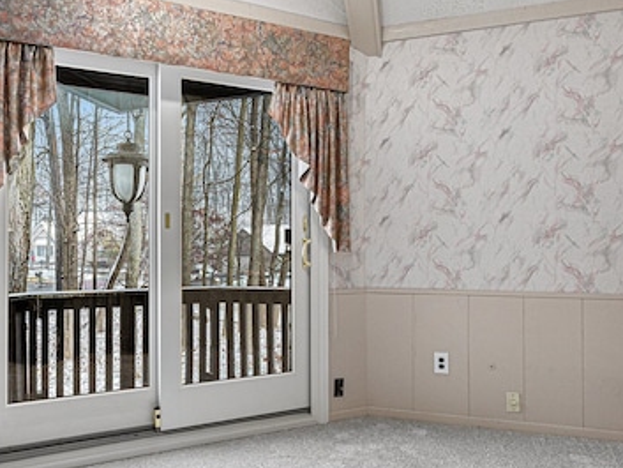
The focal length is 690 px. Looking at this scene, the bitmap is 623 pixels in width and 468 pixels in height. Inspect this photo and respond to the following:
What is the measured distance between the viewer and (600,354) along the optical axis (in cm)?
366

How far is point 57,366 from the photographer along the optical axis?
3.14 meters

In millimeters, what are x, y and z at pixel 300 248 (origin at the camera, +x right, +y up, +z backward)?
(-64, -81, -3882)

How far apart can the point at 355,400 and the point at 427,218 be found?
112 centimetres

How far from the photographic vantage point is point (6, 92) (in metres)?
2.82

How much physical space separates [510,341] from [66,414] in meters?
2.33

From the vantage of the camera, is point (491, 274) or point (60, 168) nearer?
point (60, 168)

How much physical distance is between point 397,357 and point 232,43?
6.44 feet

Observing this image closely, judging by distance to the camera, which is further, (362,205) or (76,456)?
(362,205)

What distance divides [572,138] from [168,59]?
83.1 inches

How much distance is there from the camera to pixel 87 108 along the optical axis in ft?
10.5

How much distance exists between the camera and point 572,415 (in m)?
3.68

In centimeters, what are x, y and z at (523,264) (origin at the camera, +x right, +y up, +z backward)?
(113, -16, -378)

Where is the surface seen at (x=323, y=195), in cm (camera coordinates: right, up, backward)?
(6, 21, -377)

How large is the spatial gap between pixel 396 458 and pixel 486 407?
31.7 inches

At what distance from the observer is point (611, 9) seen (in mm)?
3649

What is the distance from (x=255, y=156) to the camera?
3754 millimetres

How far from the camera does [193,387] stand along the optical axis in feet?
11.4

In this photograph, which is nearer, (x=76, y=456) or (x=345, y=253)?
(x=76, y=456)

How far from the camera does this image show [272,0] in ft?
12.1

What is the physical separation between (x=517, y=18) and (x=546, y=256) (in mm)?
1278
